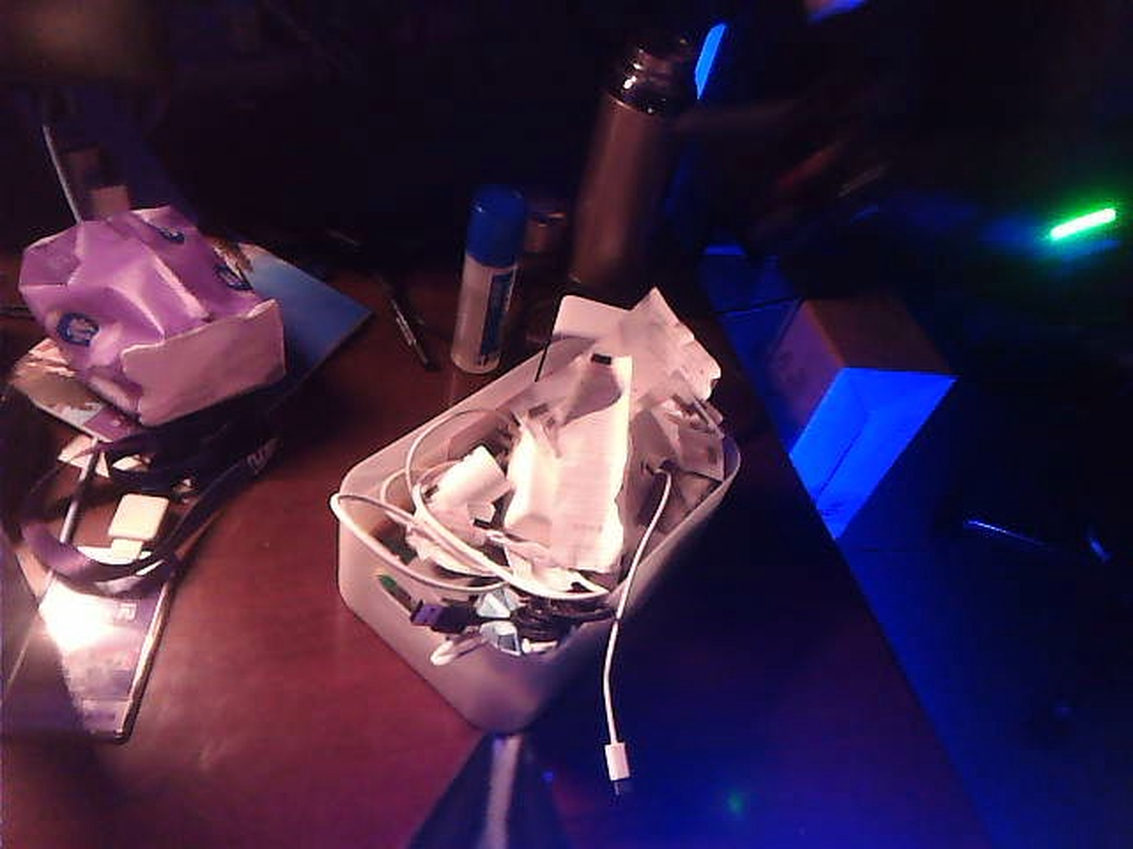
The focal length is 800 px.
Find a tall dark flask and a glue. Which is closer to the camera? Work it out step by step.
Tall dark flask: at (624, 168), depth ≈ 64.1 cm
Glue: at (482, 278), depth ≈ 55.6 cm
Comparison: 55.6 < 64.1
Closer to the camera: glue
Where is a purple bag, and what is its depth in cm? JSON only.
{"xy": [149, 312], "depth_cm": 47.7}
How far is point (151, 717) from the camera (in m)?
0.406
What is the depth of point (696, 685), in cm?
48.5
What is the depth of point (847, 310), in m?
0.756
